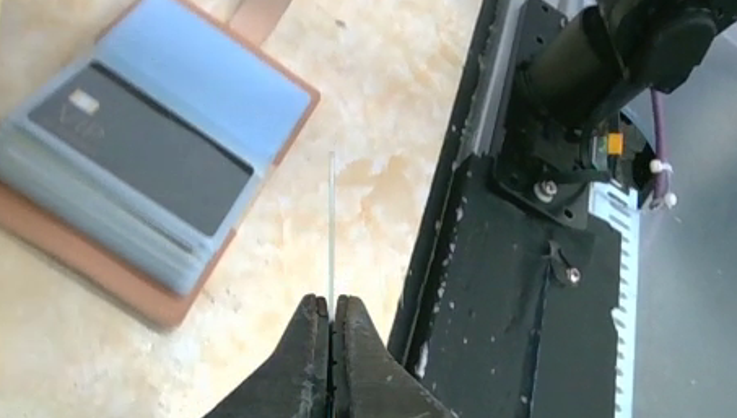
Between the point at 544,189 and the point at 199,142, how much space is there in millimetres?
211

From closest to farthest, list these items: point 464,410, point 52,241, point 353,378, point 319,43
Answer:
point 353,378 < point 52,241 < point 464,410 < point 319,43

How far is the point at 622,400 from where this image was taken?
1.249ft

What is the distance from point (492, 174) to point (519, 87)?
0.079 metres

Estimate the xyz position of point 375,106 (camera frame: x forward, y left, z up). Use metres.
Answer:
(0.403, -0.003, 0.058)

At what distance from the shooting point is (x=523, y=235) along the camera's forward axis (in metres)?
0.408

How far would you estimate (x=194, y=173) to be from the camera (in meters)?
0.294

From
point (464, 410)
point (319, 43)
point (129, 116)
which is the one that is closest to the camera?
point (129, 116)

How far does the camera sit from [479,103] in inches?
17.80

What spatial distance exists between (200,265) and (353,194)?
0.110 metres

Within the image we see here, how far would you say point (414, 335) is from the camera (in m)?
0.341

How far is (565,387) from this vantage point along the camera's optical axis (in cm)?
36.4

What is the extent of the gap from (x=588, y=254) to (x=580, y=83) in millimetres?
102

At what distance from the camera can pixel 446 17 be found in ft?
1.585

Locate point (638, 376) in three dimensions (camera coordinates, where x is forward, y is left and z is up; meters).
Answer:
(0.396, -0.150, -0.093)

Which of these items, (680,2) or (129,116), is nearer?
(129,116)

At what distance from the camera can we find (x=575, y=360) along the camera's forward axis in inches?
14.83

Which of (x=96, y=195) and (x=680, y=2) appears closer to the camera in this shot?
(x=96, y=195)

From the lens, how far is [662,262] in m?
0.462

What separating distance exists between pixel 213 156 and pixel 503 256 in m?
0.173

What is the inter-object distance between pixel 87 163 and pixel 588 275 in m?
0.284

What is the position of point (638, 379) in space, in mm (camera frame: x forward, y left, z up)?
(394, -149, -95)

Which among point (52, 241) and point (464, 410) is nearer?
point (52, 241)
